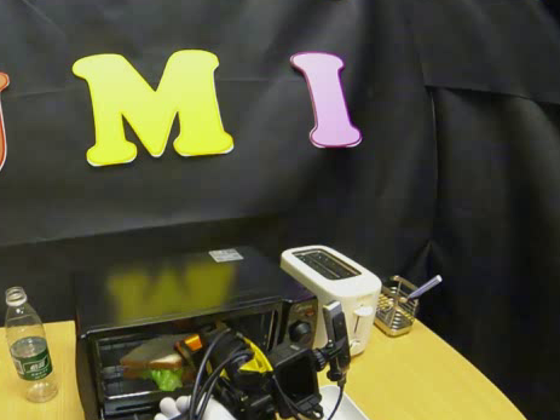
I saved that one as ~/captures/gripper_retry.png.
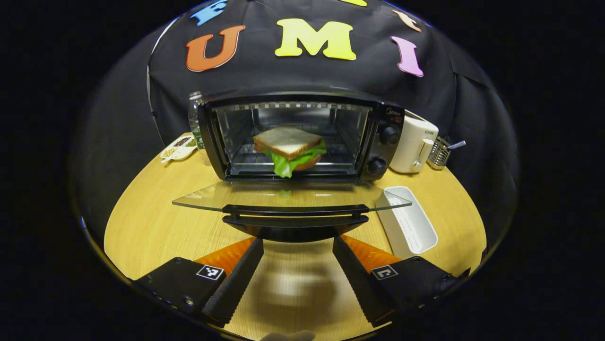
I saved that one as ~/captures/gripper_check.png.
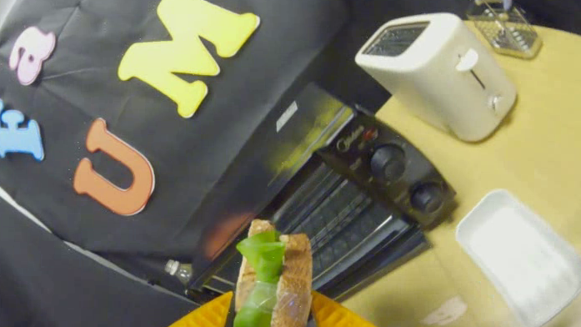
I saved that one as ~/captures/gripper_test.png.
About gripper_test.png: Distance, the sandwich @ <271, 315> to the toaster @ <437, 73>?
11.8 inches
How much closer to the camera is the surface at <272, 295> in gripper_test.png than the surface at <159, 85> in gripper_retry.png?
27.4 inches
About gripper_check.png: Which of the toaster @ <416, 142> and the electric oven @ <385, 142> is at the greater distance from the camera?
the toaster
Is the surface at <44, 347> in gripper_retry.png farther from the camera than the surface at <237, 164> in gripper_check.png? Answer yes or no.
yes
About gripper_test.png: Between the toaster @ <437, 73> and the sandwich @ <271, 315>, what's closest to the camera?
the sandwich
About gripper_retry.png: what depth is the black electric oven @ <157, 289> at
19.4 inches
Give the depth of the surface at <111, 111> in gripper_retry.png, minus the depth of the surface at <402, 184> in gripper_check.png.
17.9 inches
